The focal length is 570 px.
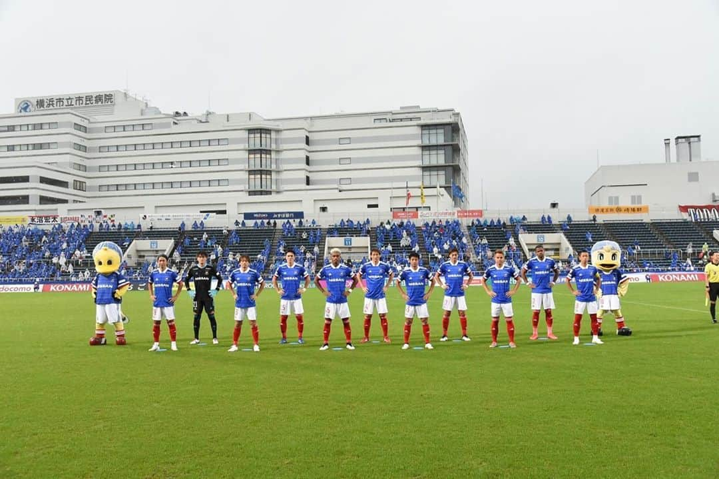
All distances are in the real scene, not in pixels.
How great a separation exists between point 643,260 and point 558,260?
6.42 m

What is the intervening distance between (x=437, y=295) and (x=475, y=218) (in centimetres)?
2644

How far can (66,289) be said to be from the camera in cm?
4091

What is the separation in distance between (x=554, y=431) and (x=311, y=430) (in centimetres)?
273

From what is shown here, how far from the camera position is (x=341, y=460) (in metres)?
5.58

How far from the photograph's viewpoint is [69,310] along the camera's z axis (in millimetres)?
23422

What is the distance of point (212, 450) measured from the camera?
5.92m

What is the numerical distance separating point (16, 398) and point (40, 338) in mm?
7344

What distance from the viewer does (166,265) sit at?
44.5 feet

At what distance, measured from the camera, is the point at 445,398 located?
25.9 ft

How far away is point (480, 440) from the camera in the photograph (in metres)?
6.11

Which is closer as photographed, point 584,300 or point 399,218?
point 584,300

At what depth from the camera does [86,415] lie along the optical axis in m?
7.29

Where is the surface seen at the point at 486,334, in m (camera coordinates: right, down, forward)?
(3.29, 2.46, 14.62)

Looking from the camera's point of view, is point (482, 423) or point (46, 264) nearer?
point (482, 423)

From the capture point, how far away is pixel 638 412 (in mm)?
7031

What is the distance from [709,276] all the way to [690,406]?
36.3ft

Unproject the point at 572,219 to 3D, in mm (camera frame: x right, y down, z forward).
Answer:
(20375, -1913, 54250)

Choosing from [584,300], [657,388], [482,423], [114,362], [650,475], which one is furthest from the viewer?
[584,300]

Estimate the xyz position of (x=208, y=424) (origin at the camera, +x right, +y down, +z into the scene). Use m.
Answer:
(-1.83, 2.23, 6.85)

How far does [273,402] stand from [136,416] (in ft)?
5.82

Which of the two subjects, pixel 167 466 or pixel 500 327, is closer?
pixel 167 466

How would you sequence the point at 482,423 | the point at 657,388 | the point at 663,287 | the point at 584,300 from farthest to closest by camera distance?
the point at 663,287 > the point at 584,300 > the point at 657,388 > the point at 482,423
